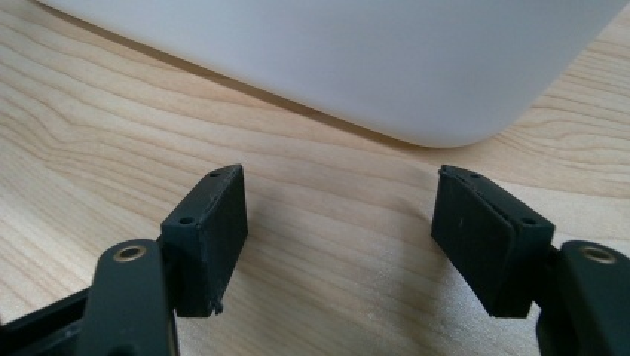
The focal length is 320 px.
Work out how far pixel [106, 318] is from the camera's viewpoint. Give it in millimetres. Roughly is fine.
47
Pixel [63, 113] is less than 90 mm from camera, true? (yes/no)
No.
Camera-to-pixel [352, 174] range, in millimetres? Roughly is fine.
115
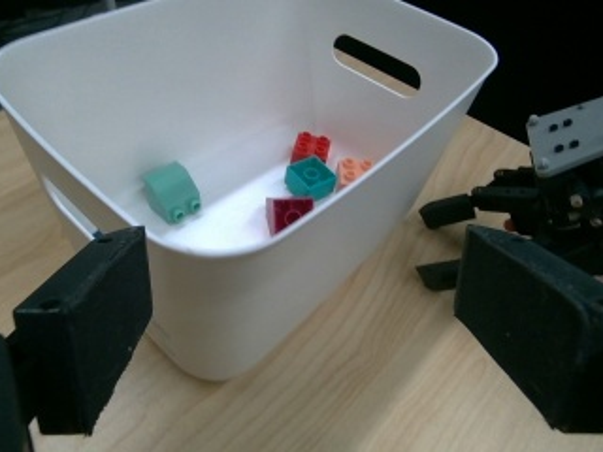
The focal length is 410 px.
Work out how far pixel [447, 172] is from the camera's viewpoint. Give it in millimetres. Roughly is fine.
423
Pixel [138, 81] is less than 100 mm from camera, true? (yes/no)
No.
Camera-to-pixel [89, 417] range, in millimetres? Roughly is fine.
67
